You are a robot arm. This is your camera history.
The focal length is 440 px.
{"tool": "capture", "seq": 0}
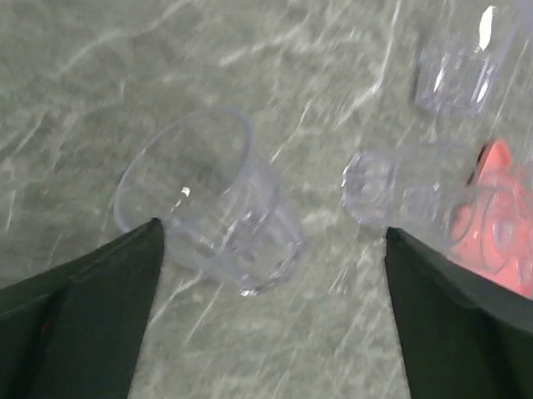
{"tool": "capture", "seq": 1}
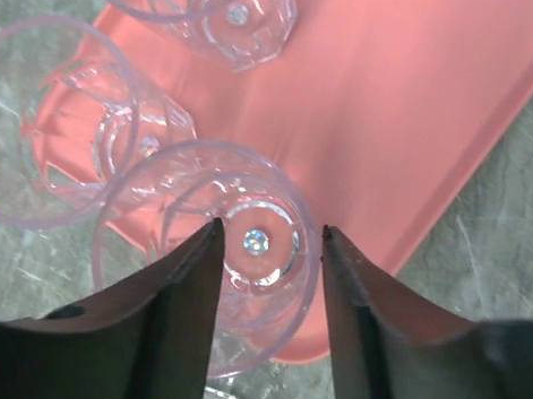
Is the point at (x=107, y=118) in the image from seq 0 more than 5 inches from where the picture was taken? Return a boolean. True
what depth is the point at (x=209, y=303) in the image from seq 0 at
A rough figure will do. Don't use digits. Twelve inches.
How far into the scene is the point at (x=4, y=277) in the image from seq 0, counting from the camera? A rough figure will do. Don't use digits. Nine inches.
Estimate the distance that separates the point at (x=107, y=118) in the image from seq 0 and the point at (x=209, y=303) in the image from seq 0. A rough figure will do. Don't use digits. Five inches.
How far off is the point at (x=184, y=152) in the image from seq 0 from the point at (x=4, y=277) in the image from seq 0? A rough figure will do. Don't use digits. Five inches.
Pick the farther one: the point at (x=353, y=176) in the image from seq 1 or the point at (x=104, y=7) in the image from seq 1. The point at (x=104, y=7) in the image from seq 1.
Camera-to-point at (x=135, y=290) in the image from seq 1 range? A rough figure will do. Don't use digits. Four inches.
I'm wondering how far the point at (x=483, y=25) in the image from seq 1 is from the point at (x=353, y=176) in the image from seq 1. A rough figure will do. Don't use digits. Four inches.
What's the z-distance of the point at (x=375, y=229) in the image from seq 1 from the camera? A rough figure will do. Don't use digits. Nine inches.
